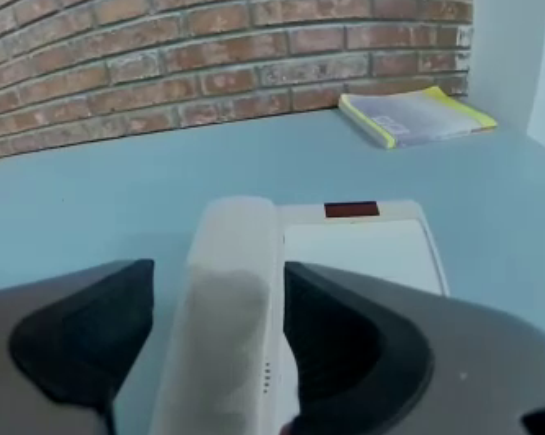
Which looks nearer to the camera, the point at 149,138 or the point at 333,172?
the point at 333,172

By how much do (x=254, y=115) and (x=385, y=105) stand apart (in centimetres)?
26.9

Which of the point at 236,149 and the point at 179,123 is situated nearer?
the point at 236,149

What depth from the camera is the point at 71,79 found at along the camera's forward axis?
343 millimetres

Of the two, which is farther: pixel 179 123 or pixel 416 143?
pixel 179 123

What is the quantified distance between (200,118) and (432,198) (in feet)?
1.41

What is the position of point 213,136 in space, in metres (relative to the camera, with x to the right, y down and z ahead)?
(-0.110, -0.152, 0.443)

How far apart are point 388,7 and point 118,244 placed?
0.62 m

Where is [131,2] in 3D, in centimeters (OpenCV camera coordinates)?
(-23.9, -37.4, 27.8)

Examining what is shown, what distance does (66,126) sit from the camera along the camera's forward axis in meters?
0.41

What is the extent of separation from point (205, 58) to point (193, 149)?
18.1cm

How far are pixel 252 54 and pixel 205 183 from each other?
0.886 feet

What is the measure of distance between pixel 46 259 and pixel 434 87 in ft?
2.64

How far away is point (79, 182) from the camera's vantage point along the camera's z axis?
0.34 meters

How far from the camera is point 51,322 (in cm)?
4.5

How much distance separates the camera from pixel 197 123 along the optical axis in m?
0.47

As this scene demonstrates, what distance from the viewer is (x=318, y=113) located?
19.29 inches

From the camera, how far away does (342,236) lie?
0.574 ft

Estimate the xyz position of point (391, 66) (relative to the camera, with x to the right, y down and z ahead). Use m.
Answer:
(0.276, -0.305, 0.461)

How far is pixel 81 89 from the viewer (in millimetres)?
363

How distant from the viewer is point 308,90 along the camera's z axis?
467 mm
